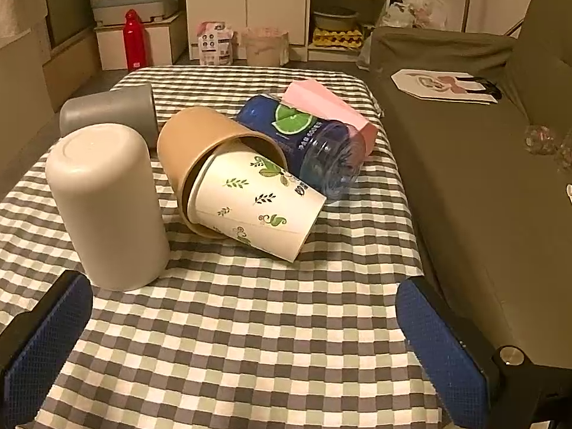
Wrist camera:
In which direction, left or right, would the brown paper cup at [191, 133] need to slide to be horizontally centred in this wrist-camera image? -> right
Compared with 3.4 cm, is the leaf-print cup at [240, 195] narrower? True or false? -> false
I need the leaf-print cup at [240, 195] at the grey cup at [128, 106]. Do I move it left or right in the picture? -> left
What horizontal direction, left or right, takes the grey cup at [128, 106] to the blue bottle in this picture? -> right
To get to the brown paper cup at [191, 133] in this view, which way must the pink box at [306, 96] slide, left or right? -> left
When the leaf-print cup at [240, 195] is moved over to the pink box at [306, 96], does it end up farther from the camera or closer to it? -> farther
